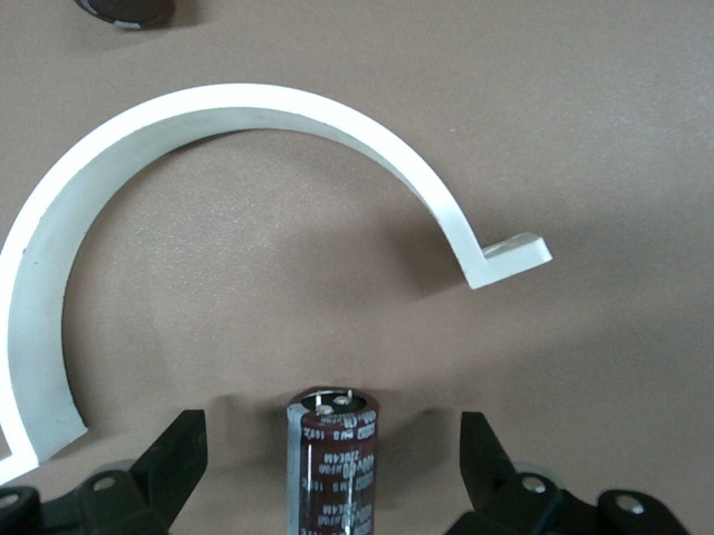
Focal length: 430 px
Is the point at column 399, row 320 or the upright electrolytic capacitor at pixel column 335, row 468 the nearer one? The upright electrolytic capacitor at pixel column 335, row 468 sits closer.
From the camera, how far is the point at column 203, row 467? 15.0 cm, roughly.
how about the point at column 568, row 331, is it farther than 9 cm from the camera Yes.
